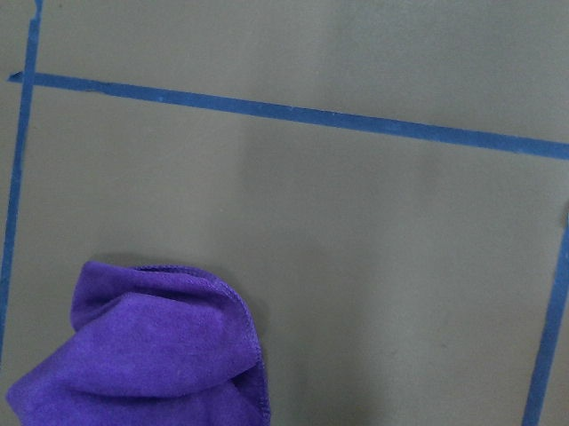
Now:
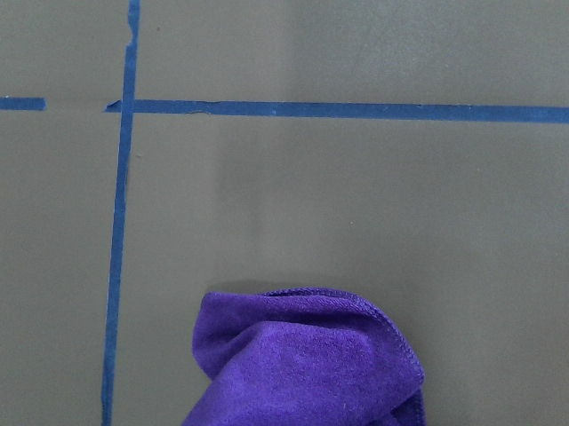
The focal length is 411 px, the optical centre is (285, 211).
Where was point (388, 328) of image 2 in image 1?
[241, 309]
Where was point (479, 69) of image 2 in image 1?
[346, 79]
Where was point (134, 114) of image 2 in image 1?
[34, 87]
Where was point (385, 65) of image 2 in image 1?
[263, 65]
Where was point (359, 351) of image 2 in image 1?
[209, 326]
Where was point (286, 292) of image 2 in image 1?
[157, 268]
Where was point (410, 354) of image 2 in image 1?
[252, 333]
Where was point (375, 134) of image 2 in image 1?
[249, 130]
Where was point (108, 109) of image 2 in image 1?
[10, 79]
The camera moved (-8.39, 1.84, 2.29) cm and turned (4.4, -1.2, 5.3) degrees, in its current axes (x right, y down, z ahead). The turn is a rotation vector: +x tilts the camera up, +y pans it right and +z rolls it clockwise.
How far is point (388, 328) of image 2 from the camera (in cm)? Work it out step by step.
In image 1: (241, 309)
Lens distortion: small
Corrected for the turn = (241, 309) rotated by (-4.4, 1.2, -5.3) degrees = (260, 346)
Disparity in x = 260 - 388 = -128 px
Pixels from centre = 260 - 285 = -25 px
Depth = (focal length × move right - pixels from centre × move ahead) / disparity = (411 × (-8.39) - (-25) × 2.29) / (-128) = (-3448.29 - (-57.25)) / (-128) = -3391.04 / (-128) = 26.5 cm
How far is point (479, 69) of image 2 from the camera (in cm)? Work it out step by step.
In image 1: (346, 79)
Lens distortion: small
Corrected for the turn = (346, 79) rotated by (-4.4, 1.2, -5.3) degrees = (343, 107)
Disparity in x = 343 - 479 = -136 px
Pixels from centre = 343 - 285 = 58 px
Depth = (focal length × move right - pixels from centre × move ahead) / disparity = (411 × (-8.39) - 58 × 2.29) / (-136) = (-3448.29 - 132.82) / (-136) = -3581.11 / (-136) = 26.3 cm
